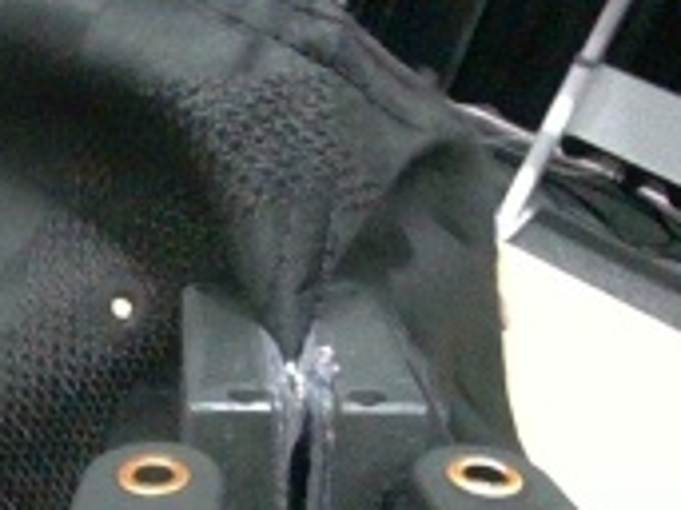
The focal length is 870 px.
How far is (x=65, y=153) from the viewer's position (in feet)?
0.344

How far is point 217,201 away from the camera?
0.333ft

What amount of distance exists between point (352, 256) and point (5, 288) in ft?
0.148

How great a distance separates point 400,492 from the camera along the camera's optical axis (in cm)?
7.9

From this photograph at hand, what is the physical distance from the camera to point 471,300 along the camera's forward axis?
0.138m

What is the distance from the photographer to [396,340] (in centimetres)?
9.7

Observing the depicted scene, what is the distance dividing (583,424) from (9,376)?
0.446 meters

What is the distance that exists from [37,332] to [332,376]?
0.040 metres

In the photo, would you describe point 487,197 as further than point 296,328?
Yes

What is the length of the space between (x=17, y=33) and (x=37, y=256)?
2.7 cm

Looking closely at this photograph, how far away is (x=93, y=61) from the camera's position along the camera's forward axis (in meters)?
0.101

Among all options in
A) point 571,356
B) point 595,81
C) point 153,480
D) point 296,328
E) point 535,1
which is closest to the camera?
point 153,480

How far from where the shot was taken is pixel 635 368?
569mm

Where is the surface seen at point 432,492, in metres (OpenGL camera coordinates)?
(0.007, -0.020, -0.073)

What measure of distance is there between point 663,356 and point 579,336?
5.5cm

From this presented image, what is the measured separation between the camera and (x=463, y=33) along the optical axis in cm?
181.4

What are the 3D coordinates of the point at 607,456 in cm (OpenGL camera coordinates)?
(14.0, -10.9, -49.1)

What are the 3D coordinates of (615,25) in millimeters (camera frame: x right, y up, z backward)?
(483, 411, -1702)

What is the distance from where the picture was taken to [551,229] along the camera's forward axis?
202.8 centimetres

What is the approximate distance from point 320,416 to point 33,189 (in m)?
0.048

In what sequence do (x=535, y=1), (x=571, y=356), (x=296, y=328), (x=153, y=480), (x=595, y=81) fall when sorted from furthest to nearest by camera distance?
(x=535, y=1) > (x=595, y=81) > (x=571, y=356) > (x=296, y=328) > (x=153, y=480)

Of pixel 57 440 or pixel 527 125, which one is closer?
pixel 57 440

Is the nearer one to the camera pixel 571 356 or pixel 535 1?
pixel 571 356
